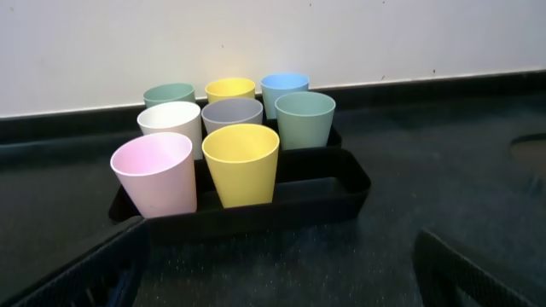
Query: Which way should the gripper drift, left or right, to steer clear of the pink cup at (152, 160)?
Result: Right
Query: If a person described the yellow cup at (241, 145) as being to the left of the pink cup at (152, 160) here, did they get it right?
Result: No
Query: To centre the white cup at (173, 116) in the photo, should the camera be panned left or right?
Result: Left
